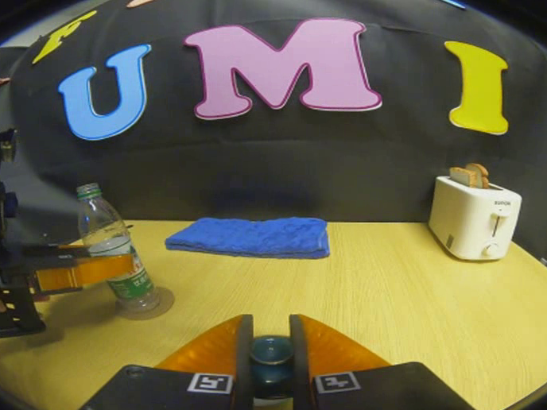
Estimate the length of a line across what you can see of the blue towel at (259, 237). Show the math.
Physical size ≈ 33.2 cm
Endpoints: (168, 237), (327, 237)
Size in the image = 327 - 168 = 159 px
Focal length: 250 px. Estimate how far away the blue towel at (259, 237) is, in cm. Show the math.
Depth = focal length · physical size / size in the image = 250 · 33.2 / 159 = 52.2 cm
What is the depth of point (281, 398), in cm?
9.1
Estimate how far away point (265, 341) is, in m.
0.11
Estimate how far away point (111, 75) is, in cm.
43.2
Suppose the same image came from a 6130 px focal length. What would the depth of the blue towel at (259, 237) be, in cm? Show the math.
Depth = focal length · physical size / size in the image = 6130 · 33.2 / 159 = 1280.0 cm
